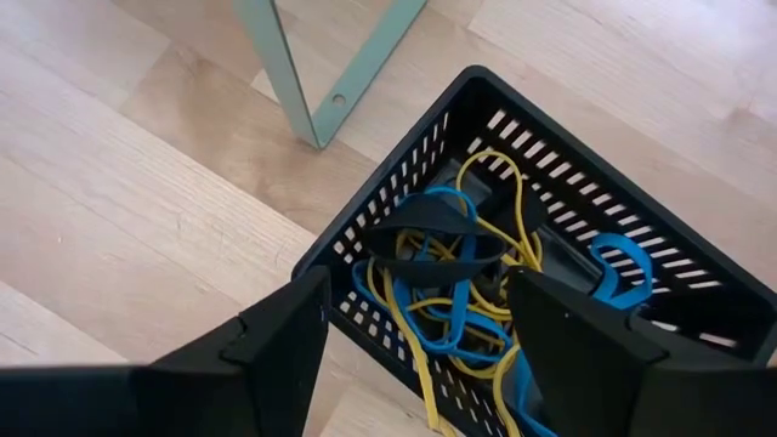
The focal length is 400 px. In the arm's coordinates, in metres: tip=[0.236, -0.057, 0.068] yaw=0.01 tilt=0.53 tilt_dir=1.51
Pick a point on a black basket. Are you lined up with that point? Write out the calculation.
Black basket: at (710, 304)
Going straight down, the gripper lands at: (406, 284)
Offset right in the picture ≈ 0.127 m
Offset up in the picture ≈ -0.008 m
Picture right, in the arm's axes = (cos(yaw), sin(yaw)) = (cos(0.01), sin(0.01)) = (1.000, 0.010)
Picture up, in the arm's axes = (-sin(yaw), cos(yaw)) = (-0.010, 1.000)
Move = offset right × picture right + offset up × picture up = 0.127 × (1.000, 0.010) + (-0.008) × (-0.010, 1.000) = (0.127, -0.007) m
Goal = tip + move = (0.236, -0.057) + (0.127, -0.007) = (0.363, -0.064) m
Length of the move = √(0.127² + (-0.007)²) = 0.127 m
Lined up (within 0.02 m)? 0.127 ≥ 0.02, so no
